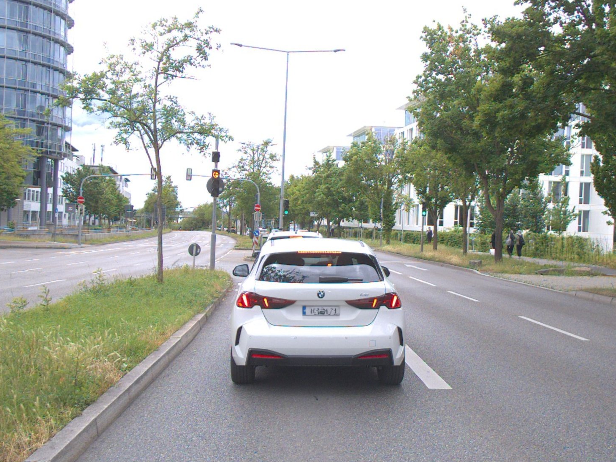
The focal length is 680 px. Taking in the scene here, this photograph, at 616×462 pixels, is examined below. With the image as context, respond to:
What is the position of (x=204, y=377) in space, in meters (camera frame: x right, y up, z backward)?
(-1.13, -1.52, -7.43)

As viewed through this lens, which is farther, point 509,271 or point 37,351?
point 509,271

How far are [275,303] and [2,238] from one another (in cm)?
5460

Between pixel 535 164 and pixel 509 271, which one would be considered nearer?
pixel 509 271

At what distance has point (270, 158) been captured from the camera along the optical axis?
7788 centimetres

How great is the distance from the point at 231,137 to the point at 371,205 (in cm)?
5814

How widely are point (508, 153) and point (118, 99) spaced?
22977 millimetres

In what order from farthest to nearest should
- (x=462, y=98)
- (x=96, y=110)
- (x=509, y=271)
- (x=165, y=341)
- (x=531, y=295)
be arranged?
(x=462, y=98) > (x=509, y=271) > (x=531, y=295) > (x=96, y=110) > (x=165, y=341)

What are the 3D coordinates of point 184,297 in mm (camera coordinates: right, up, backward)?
(-2329, -1208, -12919)

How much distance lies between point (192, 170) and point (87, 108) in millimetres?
42618

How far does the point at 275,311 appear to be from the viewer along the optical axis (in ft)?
21.4

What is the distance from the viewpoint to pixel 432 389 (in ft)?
22.5

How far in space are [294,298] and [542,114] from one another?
605 inches

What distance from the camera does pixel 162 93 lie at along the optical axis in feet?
50.7

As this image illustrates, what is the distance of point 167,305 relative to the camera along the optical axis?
1189 cm

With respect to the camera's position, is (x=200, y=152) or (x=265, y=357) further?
(x=200, y=152)

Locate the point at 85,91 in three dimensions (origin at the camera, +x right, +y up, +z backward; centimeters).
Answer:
(-502, 302, -1547)

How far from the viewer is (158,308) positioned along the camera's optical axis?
35.9ft

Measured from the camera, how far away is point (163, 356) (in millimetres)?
7700

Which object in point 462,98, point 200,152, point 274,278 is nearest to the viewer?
point 274,278

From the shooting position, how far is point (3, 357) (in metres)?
6.50

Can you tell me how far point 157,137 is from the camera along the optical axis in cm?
1563

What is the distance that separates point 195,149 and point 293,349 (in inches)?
374
